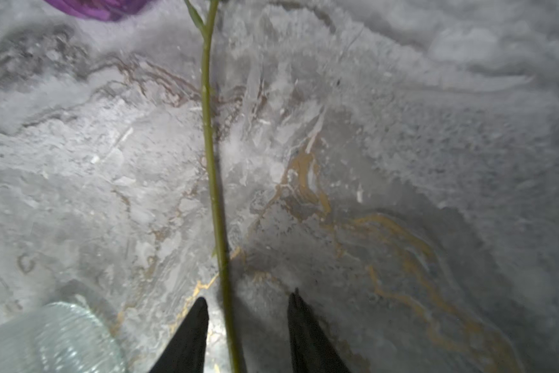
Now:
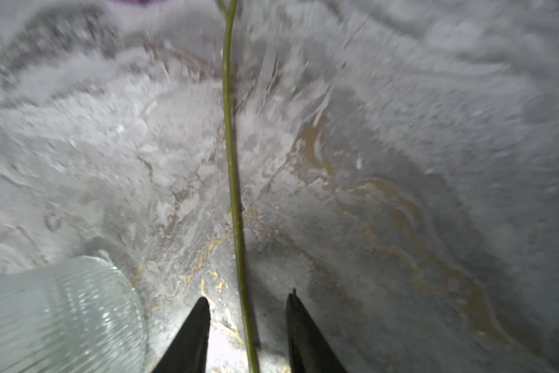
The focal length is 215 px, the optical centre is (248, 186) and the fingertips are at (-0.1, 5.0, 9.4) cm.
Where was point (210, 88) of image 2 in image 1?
[190, 112]
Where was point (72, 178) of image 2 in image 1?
[45, 214]
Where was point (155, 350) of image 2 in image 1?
out of view
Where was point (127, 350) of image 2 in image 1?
out of view
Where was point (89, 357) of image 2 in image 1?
out of view
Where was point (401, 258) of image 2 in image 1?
[413, 308]
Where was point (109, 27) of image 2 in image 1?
[81, 48]
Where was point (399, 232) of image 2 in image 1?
[409, 277]
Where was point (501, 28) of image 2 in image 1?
[521, 35]
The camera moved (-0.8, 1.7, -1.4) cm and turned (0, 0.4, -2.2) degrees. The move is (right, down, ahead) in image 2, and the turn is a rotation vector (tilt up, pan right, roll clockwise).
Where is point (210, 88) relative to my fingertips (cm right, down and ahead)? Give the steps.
In image 1: (190, 112)
Lens distortion: small, but non-square pixels can throw off triangulation
Depth ≈ 13.4 cm
Right of the camera ≈ -2.4 cm
Down from the camera ≈ -5.7 cm
From the fingertips = (right, down, depth) - fingertips = (-2.4, -5.7, 13.4) - (-0.1, 5.0, 9.4) = (-2.3, -10.7, 4.0) cm
Between the fingers? no
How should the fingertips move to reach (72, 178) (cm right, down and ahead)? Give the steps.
In image 1: (45, 214)
Lens distortion: small
Corrected for the turn = (45, 214) rotated by (0, -0.4, 2.2) degrees = (41, 206)
Parallax in x = 41 - 72 = -31 px
Pixels from centre = 41 - 248 = -207 px
Depth = (focal length * move right - pixels from centre * move ahead) / parallax = (215 * (-0.8) - (-207) * (-1.4)) / (-31) = (-172 - 289.8) / (-31) = -461.8 / (-31) = 14.9 cm
Right of the camera = (x - centre x) * depth / focal length = (72 - 248) * 14.9 / 215 = -12.2 cm
Down from the camera = (y - centre y) * depth / focal length = (178 - 186) * 14.9 / 215 = -0.6 cm
From the fingertips = (right, down, depth) - fingertips = (-12.2, -0.6, 14.9) - (-0.1, 5.0, 9.4) = (-12.1, -5.6, 5.5) cm
Between the fingers? no
